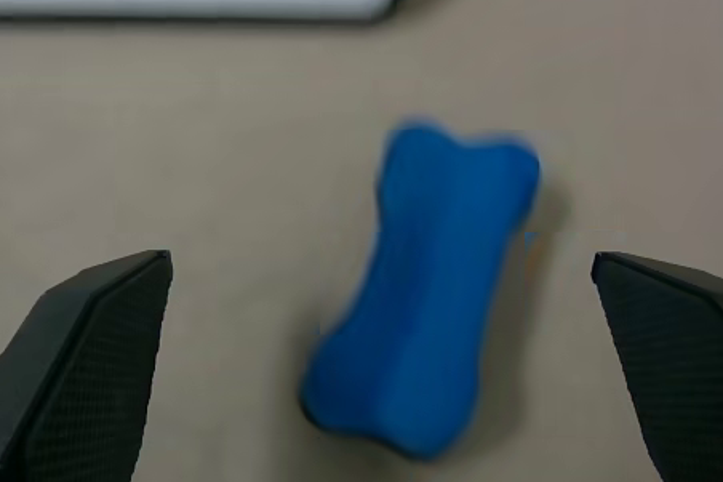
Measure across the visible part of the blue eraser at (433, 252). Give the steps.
Actual size ~ 6.9 cm
Opposite edges: (374, 439), (469, 141)
Apparent size = sqrt((469 - 374)**2 + (439 - 141)**2) = 313 px
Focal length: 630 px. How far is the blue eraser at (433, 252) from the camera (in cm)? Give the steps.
Depth = focal length * actual size / apparent size = 630 * 6.9 / 313 = 13.9 cm
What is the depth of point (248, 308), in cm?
13.7
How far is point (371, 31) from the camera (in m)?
0.18
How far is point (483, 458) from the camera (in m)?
0.12
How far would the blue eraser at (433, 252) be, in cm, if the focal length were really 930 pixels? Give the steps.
Depth = focal length * actual size / apparent size = 930 * 6.9 / 313 = 20.5 cm
